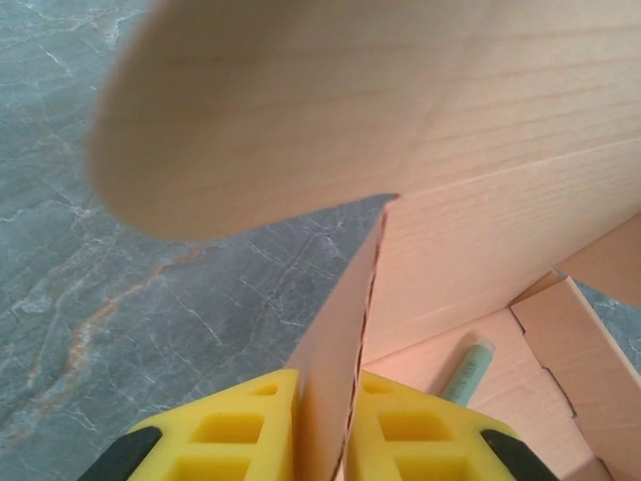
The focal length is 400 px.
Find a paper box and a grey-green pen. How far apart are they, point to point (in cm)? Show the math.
Paper box: at (457, 97), depth ~ 5.5 cm
Grey-green pen: at (459, 390), depth ~ 18.6 cm
Gap in the image plane ~ 10.3 cm
Depth gap = 18.6 - 5.5 = 13.1 cm
Total distance = sqrt(gap in the image plane**2 + depth gap**2) = sqrt(10.3**2 + 13.1**2) = 16.7 cm
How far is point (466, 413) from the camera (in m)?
0.069
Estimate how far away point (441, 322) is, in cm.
18.0
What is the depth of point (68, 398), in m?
0.151
